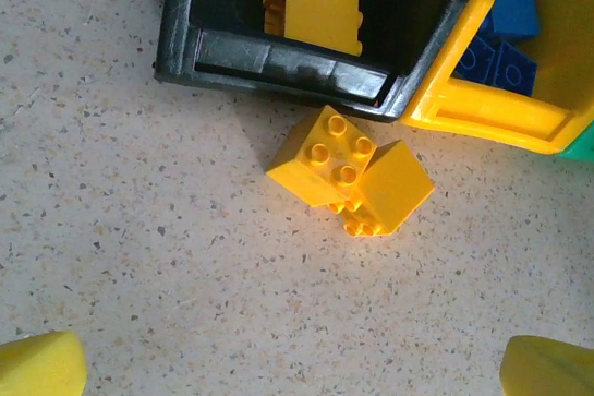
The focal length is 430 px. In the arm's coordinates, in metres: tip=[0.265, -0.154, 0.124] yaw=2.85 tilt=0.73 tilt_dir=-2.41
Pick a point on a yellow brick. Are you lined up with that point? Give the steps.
Yellow brick: at (323, 157)
Going straight down, the gripper lands at: (189, 303)
Error right in the picture ~ 0.047 m
Error up in the picture ~ 0.064 m
Picture right, in the arm's axes = (cos(yaw), sin(yaw)) = (cos(2.85), sin(2.85)) = (-0.958, 0.287)
Picture up, in the arm's axes = (-sin(yaw), cos(yaw)) = (-0.287, -0.958)
Move = error right * picture right + error up * picture up = 0.047 * (-0.958, 0.287) + 0.064 * (-0.287, -0.958) = (-0.063, -0.048) m
New position = tip + move = (0.265, -0.154) + (-0.063, -0.048) = (0.202, -0.202) m
Distance to move = sqrt((-0.063)**2 + (-0.048)**2) = 0.079 m
Lined up (within 0.02 m)? 0.079 >= 0.02, so no
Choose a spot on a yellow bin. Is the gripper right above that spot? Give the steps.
Yellow bin: at (582, 50)
Going straight down, the gripper lands at: (189, 303)
Error right in the picture ~ 0.209 m
Error up in the picture ~ 0.140 m
Picture right, in the arm's axes = (cos(yaw), sin(yaw)) = (cos(2.85), sin(2.85)) = (-0.958, 0.287)
Picture up, in the arm's axes = (-sin(yaw), cos(yaw)) = (-0.287, -0.958)
Move = error right * picture right + error up * picture up = 0.209 * (-0.958, 0.287) + 0.140 * (-0.287, -0.958) = (-0.240, -0.074) m
New position = tip + move = (0.265, -0.154) + (-0.240, -0.074) = (0.025, -0.228) m
Distance to move = sqrt((-0.240)**2 + (-0.074)**2) = 0.251 m
Lined up (within 0.02 m)? 0.251 >= 0.02, so no
